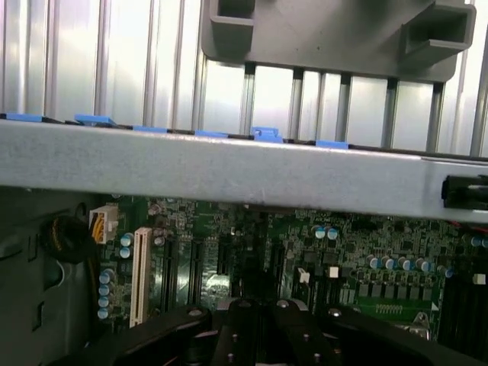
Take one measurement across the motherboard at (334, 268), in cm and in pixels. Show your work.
True span ≈ 28.8 cm
Edges: (102, 263), (470, 272)
Apparent span = √((470 − 102)² + (272 − 263)²) = 368 px
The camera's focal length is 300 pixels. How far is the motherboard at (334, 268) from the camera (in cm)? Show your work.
Depth = focal length × true span ÷ apparent span = 300 × 28.8 ÷ 368 = 23.5 cm
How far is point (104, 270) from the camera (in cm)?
23.0
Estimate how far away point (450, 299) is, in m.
0.240
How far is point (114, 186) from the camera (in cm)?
7.8
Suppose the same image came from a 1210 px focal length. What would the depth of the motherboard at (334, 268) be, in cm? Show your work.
Depth = focal length × true span ÷ apparent span = 1210 × 28.8 ÷ 368 = 94.7 cm
